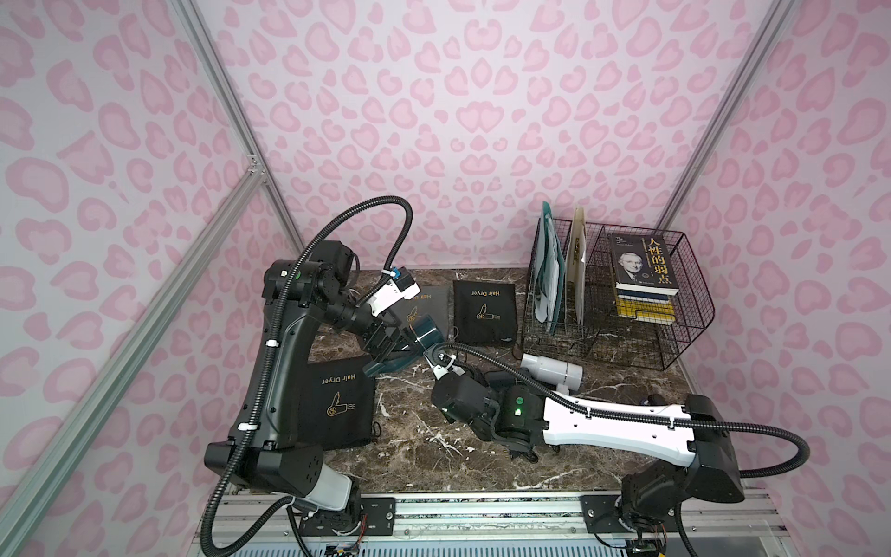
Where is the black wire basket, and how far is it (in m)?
(650, 281), 0.883 m
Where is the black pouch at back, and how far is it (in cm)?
(480, 307), 111.9 cm
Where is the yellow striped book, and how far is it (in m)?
(626, 300), 0.989 m
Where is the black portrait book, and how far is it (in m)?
(642, 263), 0.934 m
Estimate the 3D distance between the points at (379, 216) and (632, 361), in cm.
87.9
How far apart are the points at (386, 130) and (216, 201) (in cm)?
44.6
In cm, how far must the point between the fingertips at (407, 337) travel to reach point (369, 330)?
10.3
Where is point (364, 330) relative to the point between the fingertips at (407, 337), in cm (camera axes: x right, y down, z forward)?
-6.0, -2.2, -8.7
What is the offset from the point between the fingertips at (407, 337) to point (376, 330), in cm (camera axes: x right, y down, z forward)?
-3.7, -2.3, -10.2
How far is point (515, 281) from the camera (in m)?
1.195
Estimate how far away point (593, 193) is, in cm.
106.1
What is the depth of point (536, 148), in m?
0.950
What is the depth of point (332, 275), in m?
0.498
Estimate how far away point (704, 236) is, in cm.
97.5
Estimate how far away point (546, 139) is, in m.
0.938
